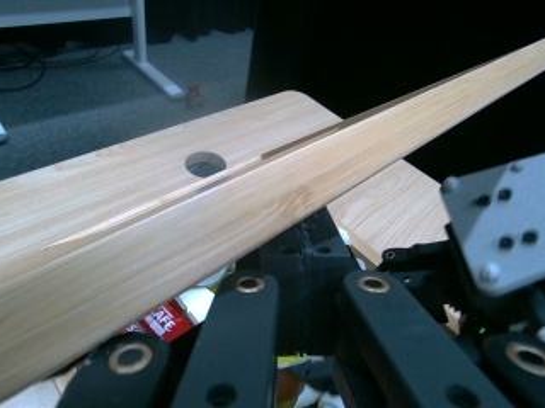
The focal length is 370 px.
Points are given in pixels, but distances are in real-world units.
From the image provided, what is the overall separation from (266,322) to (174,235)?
0.022 meters

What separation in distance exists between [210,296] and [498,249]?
0.182 meters

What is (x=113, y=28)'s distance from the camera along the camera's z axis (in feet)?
6.439

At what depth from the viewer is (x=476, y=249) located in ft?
0.482

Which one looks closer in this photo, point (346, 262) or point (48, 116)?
point (346, 262)

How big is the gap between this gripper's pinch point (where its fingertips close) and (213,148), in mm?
370

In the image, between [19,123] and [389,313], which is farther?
[19,123]

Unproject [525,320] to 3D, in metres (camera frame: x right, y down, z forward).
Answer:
(0.103, 0.048, 0.155)

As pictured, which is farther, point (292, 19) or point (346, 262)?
point (292, 19)

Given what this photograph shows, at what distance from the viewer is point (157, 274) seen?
64mm

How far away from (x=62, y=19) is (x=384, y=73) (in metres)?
1.408

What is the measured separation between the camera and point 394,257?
21.6cm

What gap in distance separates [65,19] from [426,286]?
6.172 ft

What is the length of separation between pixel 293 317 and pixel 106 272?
0.041m

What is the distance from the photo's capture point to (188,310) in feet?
0.789

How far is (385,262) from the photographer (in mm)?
217

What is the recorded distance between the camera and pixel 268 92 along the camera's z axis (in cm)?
134.0

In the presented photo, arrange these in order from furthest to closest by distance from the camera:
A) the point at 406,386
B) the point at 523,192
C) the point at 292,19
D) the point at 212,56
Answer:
the point at 212,56 → the point at 292,19 → the point at 523,192 → the point at 406,386

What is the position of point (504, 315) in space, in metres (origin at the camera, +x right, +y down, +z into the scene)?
(0.099, 0.048, 0.163)

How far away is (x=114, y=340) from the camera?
0.197ft

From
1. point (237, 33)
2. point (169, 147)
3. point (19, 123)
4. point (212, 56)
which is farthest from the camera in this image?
point (237, 33)

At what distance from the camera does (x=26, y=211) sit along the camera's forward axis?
0.344 metres

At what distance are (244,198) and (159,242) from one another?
1.9cm

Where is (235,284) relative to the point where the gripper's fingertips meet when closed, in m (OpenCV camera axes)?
(-0.010, 0.008, -0.041)

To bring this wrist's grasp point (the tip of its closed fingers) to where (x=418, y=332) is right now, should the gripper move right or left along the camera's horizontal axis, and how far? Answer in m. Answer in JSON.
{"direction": "right", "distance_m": 0.020}

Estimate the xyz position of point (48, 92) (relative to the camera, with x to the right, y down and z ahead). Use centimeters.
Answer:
(-98.3, -48.9, 155.9)

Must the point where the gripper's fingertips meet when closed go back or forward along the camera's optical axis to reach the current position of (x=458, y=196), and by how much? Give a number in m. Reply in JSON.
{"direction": "forward", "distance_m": 0.047}
